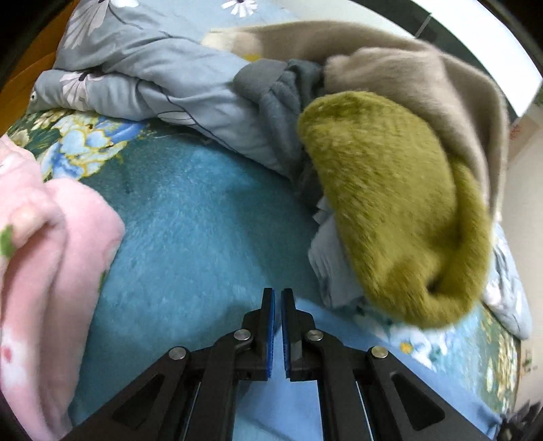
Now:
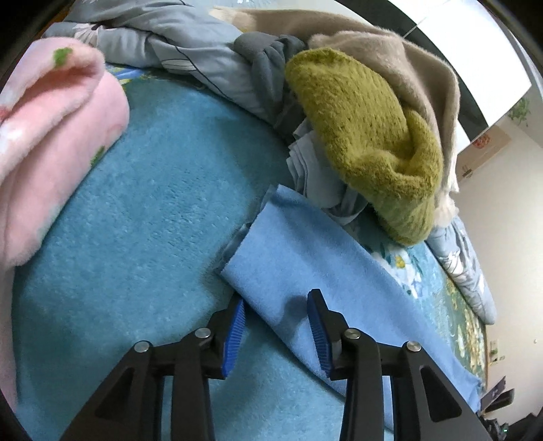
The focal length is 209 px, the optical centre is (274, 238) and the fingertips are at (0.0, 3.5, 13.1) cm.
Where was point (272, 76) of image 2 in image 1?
[286, 125]
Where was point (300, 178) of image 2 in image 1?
[323, 279]
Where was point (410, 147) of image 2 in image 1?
[456, 231]
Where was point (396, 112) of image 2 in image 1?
[444, 182]
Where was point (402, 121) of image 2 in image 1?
[448, 194]
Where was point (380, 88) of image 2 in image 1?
[425, 148]
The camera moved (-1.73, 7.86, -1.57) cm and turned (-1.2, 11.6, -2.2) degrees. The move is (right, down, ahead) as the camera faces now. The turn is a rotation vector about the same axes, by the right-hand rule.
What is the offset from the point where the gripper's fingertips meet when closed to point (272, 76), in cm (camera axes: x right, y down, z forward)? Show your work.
Same point in image 1: (286, 125)
Lens distortion: too large to triangulate
Depth by eye ≈ 18.8 cm
Right of the camera ≈ -0.2 cm
Down from the camera ≈ -18.8 cm
Offset = (right, down, depth) - fingertips = (-0.2, -18.8, 18.8) - (0.0, 3.5, 13.1) = (-0.2, -22.3, 5.7) cm
Between the fingers? no
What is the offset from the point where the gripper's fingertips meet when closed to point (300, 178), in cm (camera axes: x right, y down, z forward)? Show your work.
Same point in image 1: (323, 279)
Lens distortion: small
Corrected for the turn = (323, 279) rotated by (1.2, -11.6, 2.2) degrees = (278, 274)
Shift in y = 274 - 178 = 96 px
Pixels from centre = 274 - 238 = 36 px
Depth = (focal length · move down - pixels from centre · move ahead) / shift = (209 · 7.86 - 36 · (-1.57)) / 96 = (1642.74 - (-56.52)) / 96 = 1699.26 / 96 = 17.7 cm
Right of the camera ≈ 2.3 cm
Down from the camera ≈ -5.2 cm
Offset = (right, down, depth) - fingertips = (2.3, -5.2, 17.7) - (0.0, 3.5, 13.1) = (2.3, -8.7, 4.6) cm
Between the fingers? no
